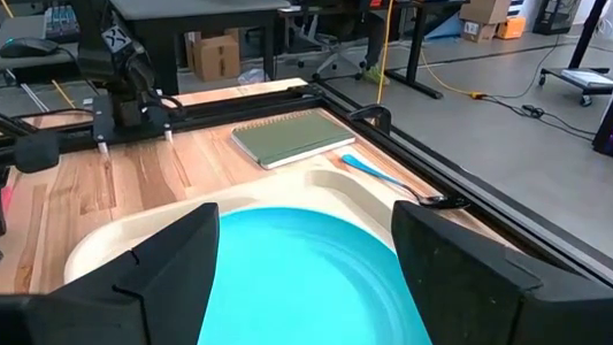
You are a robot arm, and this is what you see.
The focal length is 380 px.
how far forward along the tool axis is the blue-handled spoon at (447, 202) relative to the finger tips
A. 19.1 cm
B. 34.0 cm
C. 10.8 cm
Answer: B. 34.0 cm
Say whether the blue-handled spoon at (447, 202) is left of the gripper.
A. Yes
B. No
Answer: B. No
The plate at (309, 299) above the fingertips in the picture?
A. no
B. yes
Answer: A. no
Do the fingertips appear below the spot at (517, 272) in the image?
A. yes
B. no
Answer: B. no
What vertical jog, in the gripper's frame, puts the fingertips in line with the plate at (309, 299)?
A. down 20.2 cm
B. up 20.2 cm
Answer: A. down 20.2 cm
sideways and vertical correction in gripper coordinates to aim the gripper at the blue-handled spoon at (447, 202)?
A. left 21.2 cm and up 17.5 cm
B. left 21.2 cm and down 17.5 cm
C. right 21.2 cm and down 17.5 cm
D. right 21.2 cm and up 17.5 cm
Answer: C. right 21.2 cm and down 17.5 cm
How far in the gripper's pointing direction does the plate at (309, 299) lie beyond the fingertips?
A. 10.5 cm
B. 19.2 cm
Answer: B. 19.2 cm
